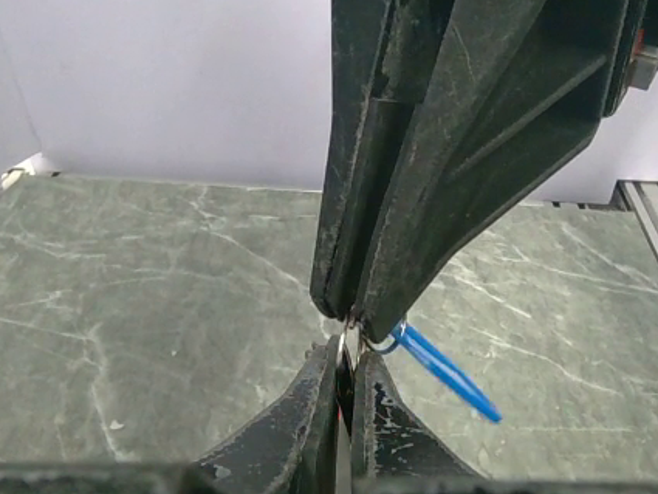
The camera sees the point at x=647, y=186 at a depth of 0.69 metres.
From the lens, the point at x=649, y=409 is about 0.43 metres away.
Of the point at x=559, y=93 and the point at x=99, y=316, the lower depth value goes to the point at x=559, y=93.
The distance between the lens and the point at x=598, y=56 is 0.13 metres.
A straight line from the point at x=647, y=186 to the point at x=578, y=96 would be 0.64 metres long.
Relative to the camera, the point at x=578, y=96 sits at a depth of 0.14 metres.
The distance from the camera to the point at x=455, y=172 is 0.12 metres.
